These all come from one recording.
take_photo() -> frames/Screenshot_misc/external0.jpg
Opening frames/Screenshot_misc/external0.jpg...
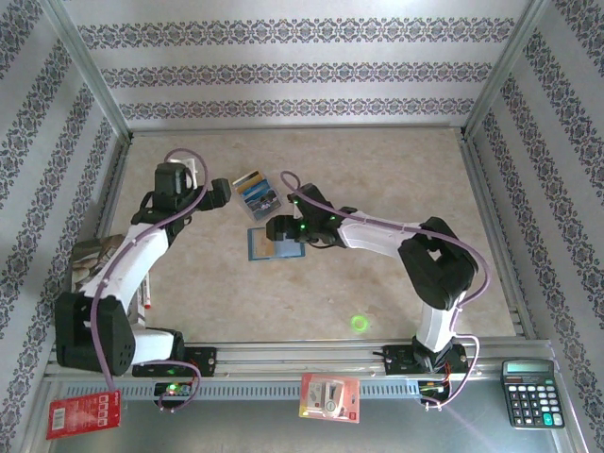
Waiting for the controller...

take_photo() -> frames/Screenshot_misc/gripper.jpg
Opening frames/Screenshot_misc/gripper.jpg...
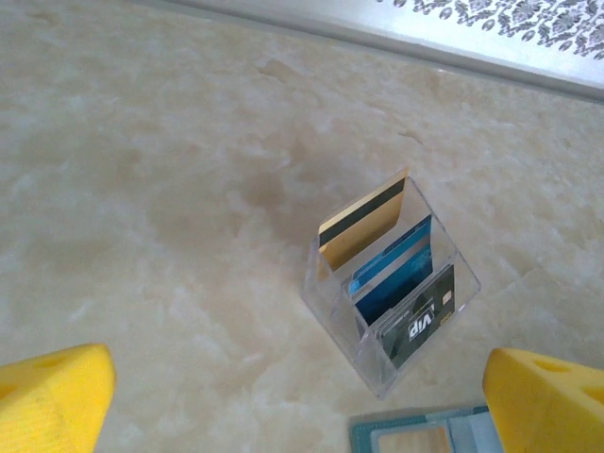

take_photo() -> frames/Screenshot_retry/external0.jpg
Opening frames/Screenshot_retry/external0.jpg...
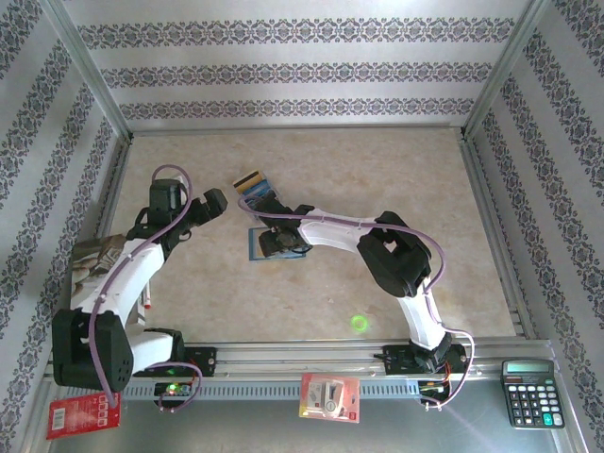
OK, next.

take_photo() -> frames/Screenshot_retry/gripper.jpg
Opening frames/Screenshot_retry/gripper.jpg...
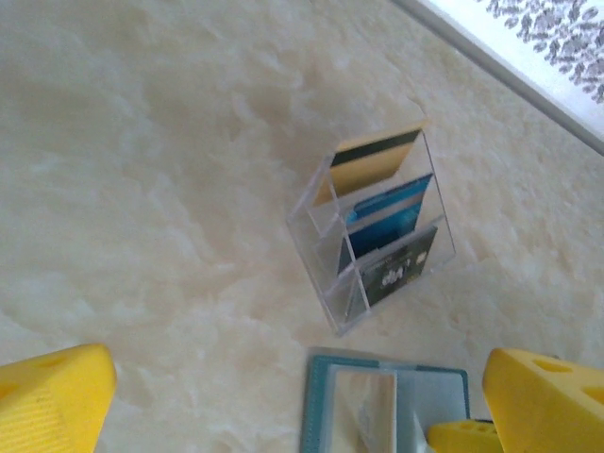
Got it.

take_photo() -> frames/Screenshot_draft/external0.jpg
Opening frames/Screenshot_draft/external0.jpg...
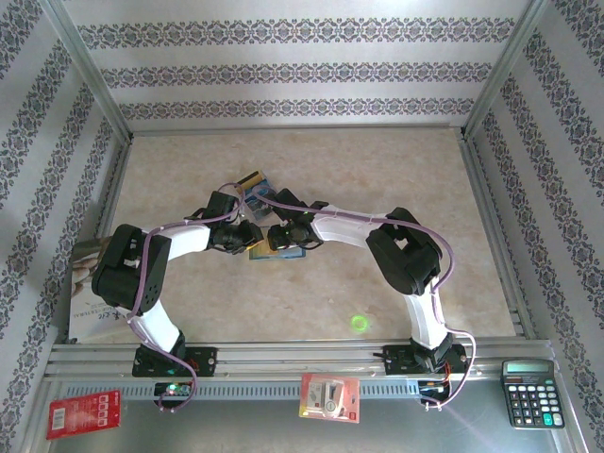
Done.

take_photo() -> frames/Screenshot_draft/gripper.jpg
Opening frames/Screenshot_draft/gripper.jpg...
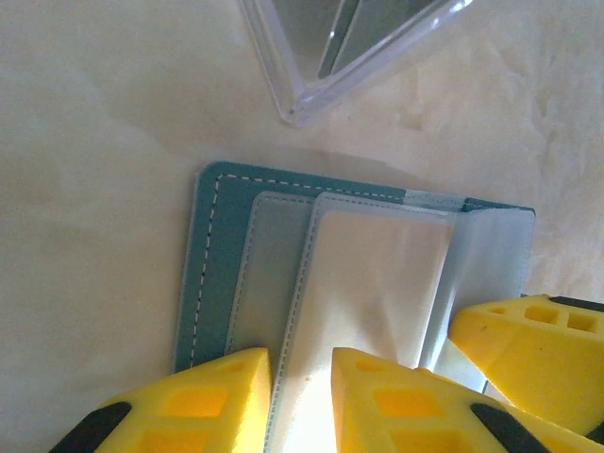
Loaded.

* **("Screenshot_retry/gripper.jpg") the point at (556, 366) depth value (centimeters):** 7.9
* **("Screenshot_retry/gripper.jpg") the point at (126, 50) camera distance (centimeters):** 24.6
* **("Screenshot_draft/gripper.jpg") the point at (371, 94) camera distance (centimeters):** 9.9
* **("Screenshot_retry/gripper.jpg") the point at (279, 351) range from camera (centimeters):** 24.8
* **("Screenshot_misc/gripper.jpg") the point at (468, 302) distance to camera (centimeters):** 31.8
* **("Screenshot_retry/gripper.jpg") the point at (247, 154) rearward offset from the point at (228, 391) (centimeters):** 4.7
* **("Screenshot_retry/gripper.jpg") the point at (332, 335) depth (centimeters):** 27.0
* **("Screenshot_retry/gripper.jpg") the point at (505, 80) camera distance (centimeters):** 50.3
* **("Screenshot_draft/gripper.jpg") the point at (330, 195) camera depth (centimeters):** 9.2
